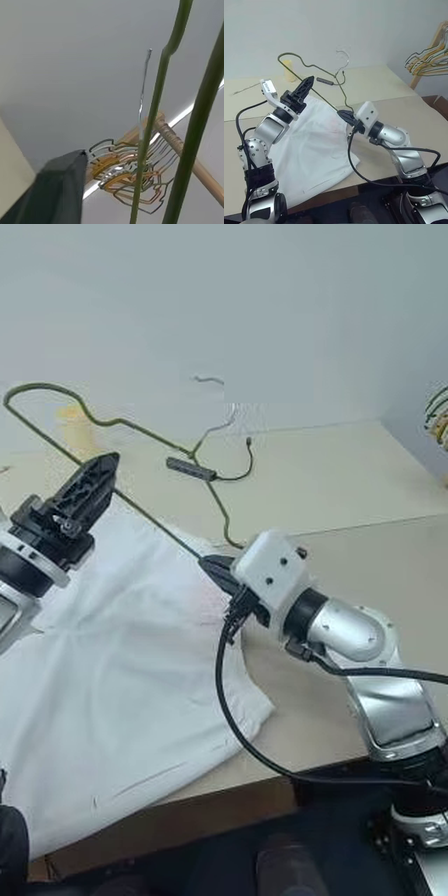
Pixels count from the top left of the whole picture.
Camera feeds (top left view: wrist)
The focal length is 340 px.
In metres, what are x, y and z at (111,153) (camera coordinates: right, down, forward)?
(0.000, 0.091, 0.734)

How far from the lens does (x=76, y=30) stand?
830 millimetres

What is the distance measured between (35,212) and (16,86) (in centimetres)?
81.4

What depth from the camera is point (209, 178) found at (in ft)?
2.44

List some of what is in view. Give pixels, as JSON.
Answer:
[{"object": "wire", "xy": [216, 84]}]

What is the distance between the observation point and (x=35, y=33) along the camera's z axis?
77.0cm

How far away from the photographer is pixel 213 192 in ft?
2.43

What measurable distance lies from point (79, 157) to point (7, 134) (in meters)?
0.83

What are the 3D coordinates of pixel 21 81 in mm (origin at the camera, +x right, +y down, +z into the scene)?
(-221, -73, 845)

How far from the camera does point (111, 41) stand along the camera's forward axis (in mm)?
921

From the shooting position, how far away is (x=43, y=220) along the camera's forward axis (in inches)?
2.62

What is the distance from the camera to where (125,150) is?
784 millimetres

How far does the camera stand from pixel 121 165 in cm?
71.8

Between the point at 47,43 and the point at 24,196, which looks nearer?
the point at 24,196

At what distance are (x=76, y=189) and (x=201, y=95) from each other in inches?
1.64
